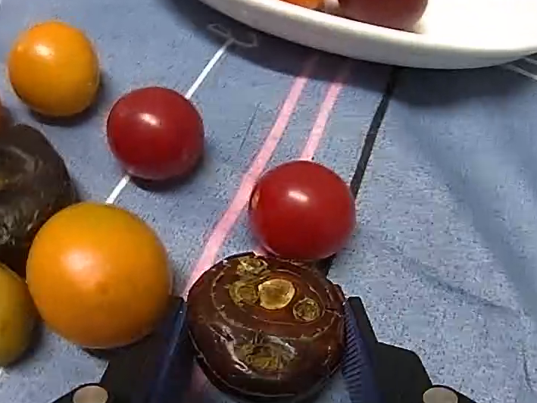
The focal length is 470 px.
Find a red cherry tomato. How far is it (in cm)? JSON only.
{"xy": [300, 207], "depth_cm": 12.2}
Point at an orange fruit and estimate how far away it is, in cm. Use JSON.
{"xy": [98, 273], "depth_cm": 9.9}
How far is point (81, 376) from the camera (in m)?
0.112
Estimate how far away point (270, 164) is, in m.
0.160
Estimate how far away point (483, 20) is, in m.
0.221
